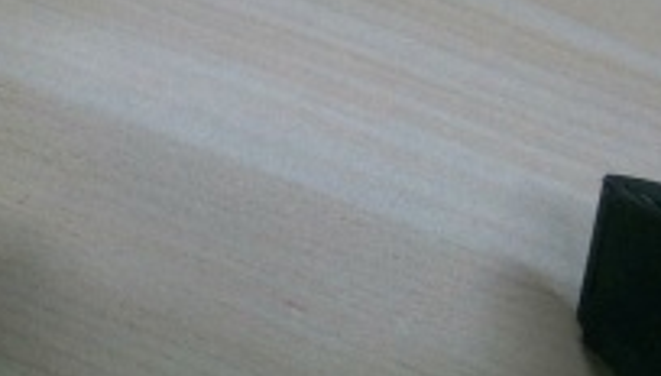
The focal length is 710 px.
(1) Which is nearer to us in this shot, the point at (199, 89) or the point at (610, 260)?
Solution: the point at (610, 260)
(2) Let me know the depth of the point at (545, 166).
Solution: about 11.9 centimeters
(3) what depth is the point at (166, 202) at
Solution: about 10.5 centimeters
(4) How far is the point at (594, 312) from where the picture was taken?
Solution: about 10.1 centimeters
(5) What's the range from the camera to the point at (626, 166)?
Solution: about 12.1 centimeters
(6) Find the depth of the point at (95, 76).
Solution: about 11.3 centimeters
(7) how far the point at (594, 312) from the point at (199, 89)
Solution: about 6.6 centimeters
